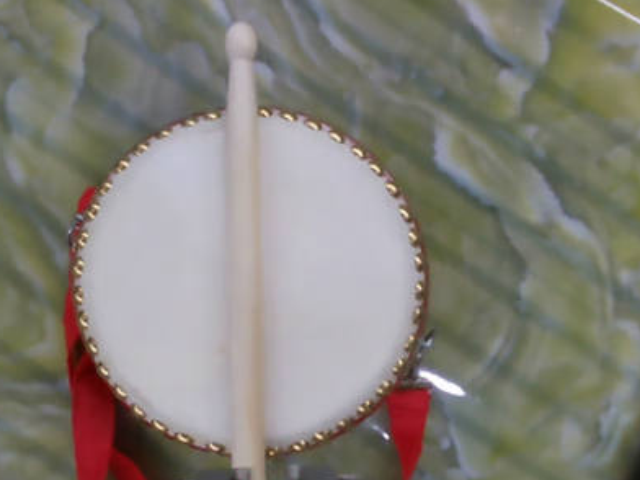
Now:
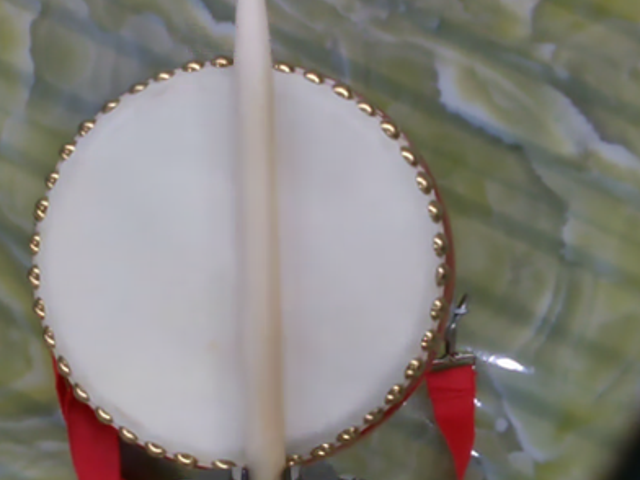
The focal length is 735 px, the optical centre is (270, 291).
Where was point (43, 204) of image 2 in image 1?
[94, 208]
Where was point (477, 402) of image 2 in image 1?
[428, 422]
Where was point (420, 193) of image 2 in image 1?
[409, 244]
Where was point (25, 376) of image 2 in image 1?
[37, 345]
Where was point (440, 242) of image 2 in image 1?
[420, 288]
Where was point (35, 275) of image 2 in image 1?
[78, 266]
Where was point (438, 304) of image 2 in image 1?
[411, 338]
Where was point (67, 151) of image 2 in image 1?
[122, 166]
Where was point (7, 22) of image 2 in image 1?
[66, 28]
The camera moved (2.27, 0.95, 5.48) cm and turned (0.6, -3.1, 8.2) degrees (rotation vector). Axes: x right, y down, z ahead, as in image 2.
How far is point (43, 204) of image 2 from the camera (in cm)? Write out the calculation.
Same point in image 1: (94, 208)
Lens distortion: small
Corrected for the turn = (94, 208) rotated by (-0.6, 3.1, -8.2) degrees = (126, 239)
Parallax in x = 126 - 43 = 83 px
Pixels from centre = 126 - 270 = -144 px
Depth = (focal length * move right - pixels from centre * move ahead) / parallax = (735 * 2.27 - (-144) * 5.48) / 83 = (1668.45 - (-789.12)) / 83 = 2457.57 / 83 = 29.6 cm
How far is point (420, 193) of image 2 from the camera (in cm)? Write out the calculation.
Same point in image 1: (409, 244)
Lens distortion: small
Corrected for the turn = (409, 244) rotated by (-0.6, 3.1, -8.2) degrees = (443, 229)
Parallax in y = 229 - 193 = 36 px
Pixels from centre = 229 - 291 = -62 px
Depth = (focal length * move down - pixels from centre * move ahead) / parallax = (735 * 0.95 - (-62) * 5.48) / 36 = (698.25 - (-339.76)) / 36 = 1038.01 / 36 = 28.8 cm
